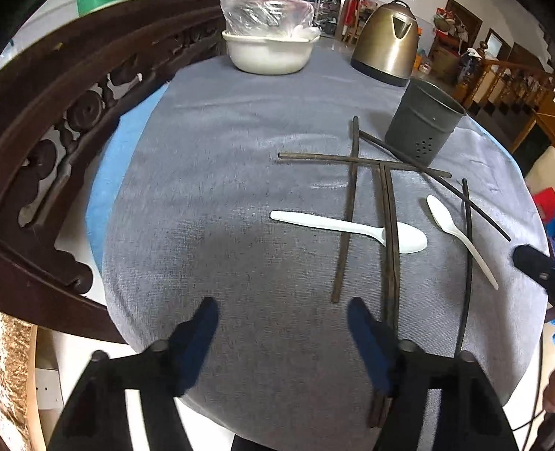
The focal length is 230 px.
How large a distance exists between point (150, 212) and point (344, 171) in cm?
17.0

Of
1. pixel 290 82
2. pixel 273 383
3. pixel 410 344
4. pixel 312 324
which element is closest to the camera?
pixel 410 344

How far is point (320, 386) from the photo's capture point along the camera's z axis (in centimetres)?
10.9

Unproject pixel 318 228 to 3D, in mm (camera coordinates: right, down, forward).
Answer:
(30, 2, 165)

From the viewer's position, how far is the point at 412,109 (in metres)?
0.172

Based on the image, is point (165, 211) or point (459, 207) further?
point (459, 207)

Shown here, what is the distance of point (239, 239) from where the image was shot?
0.508 ft

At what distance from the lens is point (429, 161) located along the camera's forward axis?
219mm

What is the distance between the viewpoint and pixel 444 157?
245mm

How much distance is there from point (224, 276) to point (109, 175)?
0.548 feet

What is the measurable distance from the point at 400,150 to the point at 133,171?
27.3cm

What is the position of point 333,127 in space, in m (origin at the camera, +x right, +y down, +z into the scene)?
(0.062, -0.111, 0.234)

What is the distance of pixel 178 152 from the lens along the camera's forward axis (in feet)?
0.645

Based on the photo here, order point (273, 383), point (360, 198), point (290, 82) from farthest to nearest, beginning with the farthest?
1. point (290, 82)
2. point (360, 198)
3. point (273, 383)

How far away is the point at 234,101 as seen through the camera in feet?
0.826

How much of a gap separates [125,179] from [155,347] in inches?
6.72

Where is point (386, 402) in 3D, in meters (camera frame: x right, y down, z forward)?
(0.072, 0.115, 0.102)

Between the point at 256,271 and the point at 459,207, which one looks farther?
the point at 459,207

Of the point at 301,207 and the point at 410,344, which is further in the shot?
the point at 301,207

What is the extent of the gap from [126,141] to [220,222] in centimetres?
17.2

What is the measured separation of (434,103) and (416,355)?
212 mm

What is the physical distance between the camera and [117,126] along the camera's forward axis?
0.227 metres

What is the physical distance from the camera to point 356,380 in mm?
111
